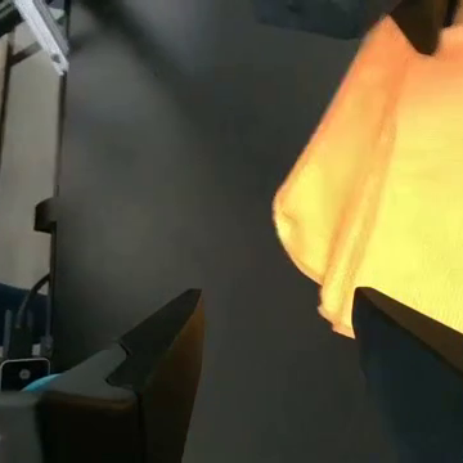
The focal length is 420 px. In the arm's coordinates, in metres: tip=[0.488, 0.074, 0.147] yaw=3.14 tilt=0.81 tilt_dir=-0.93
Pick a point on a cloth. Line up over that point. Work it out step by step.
Cloth: pixel (462, 193)
Going straight down, the gripper lands at: (395, 325)
Gap right in the picture ≈ 0.041 m
Gap up in the picture ≈ 0.065 m
Picture right, in the arm's axes = (cos(yaw), sin(yaw)) = (cos(3.14), sin(3.14)) = (-1.000, 0.002)
Picture up, in the arm's axes = (-sin(yaw), cos(yaw)) = (-0.002, -1.000)
Move = gap right × picture right + gap up × picture up = 0.041 × (-1.000, 0.002) + 0.065 × (-0.002, -1.000) = (-0.041, -0.065) m
Target = tip + move = (0.488, 0.074) + (-0.041, -0.065) = (0.447, 0.009) m
Length of the move = √((-0.041)² + (-0.065)²) = 0.077 m
Lined up before the move (within 0.02 m)? 0.077 ≥ 0.02, so no
